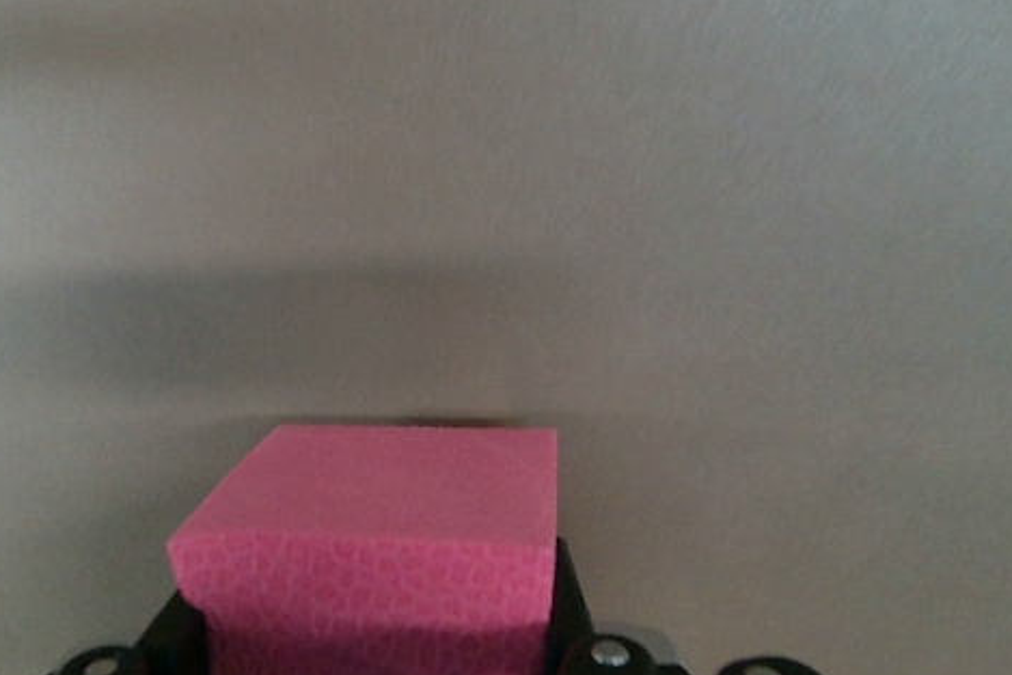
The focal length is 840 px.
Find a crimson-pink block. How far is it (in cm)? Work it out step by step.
Location: (365, 570)
Endpoints: (195, 605), (549, 605)
Size in the image = 549 − 195 = 354 px
True size ≈ 5.6 cm
Distance from the camera = focal length × true size ÷ size in the image = 840 × 5.6 ÷ 354 = 13.3 cm
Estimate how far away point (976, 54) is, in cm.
17.2
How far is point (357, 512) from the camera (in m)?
0.136
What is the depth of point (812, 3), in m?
0.176
